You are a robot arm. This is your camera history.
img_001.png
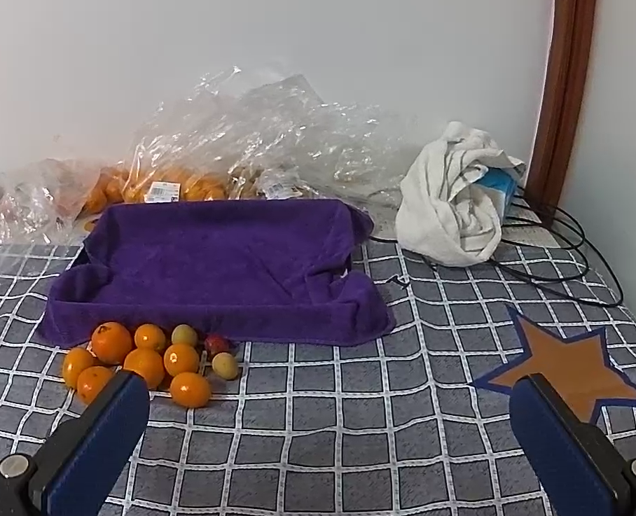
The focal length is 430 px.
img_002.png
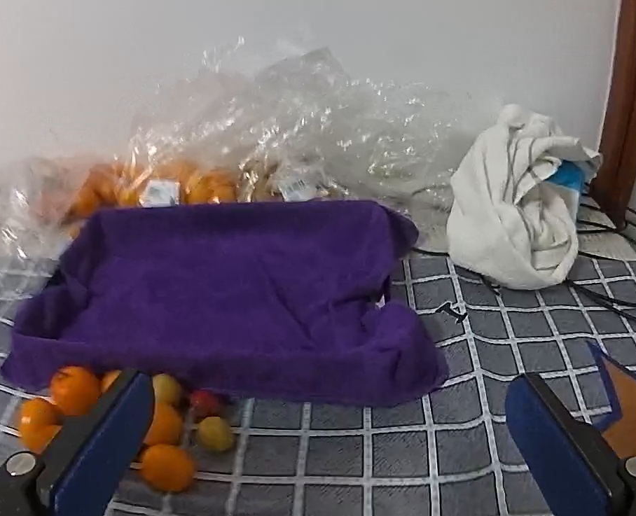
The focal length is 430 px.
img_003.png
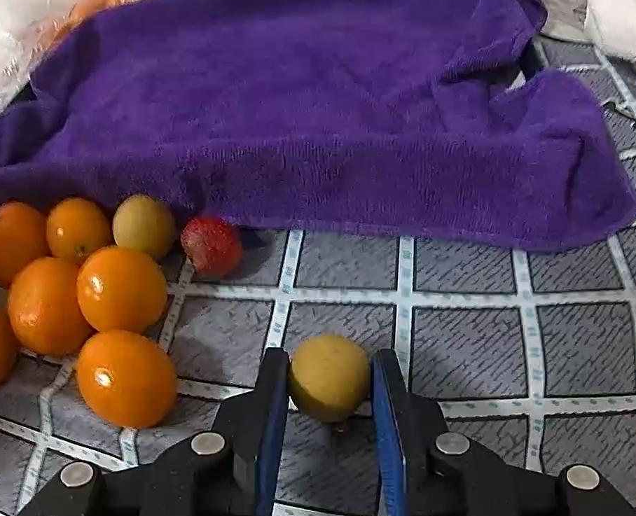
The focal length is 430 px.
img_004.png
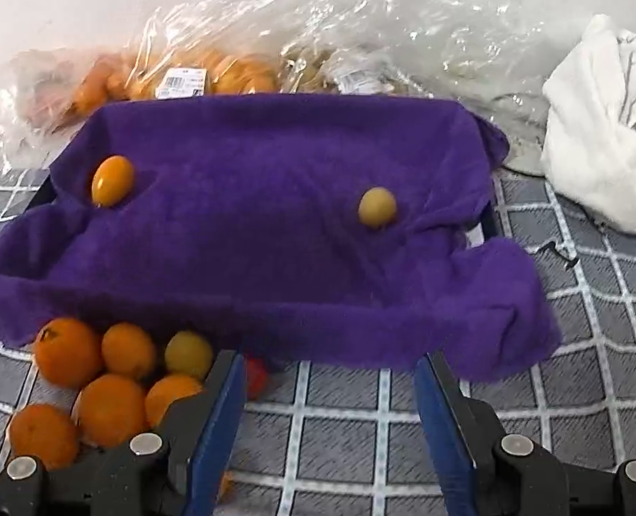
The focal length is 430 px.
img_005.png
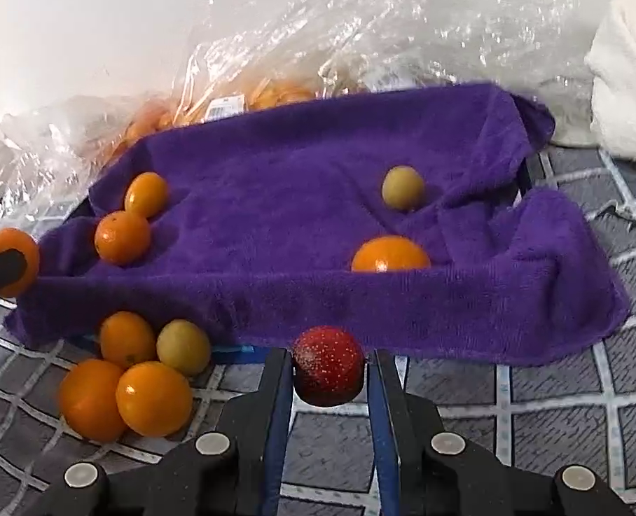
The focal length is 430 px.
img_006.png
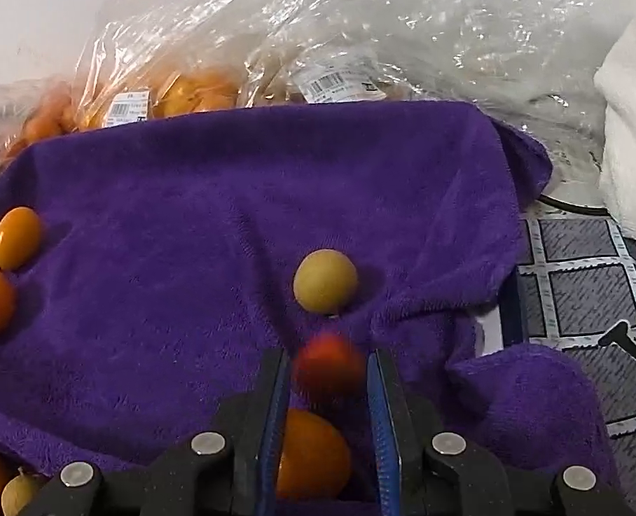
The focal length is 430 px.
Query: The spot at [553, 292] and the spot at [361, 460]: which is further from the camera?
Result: the spot at [553, 292]
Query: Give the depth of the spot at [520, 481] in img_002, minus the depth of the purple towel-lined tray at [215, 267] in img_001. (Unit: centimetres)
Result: -28.2 cm
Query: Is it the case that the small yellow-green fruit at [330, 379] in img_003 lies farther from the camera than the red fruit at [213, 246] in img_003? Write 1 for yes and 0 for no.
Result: 0
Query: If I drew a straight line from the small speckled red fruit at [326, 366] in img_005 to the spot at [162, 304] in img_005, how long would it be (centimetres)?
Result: 12.0 cm
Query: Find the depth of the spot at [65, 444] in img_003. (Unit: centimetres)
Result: 12.9 cm
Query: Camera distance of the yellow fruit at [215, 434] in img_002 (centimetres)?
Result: 26.7 cm
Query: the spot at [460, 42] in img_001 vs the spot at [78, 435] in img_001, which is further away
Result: the spot at [460, 42] in img_001
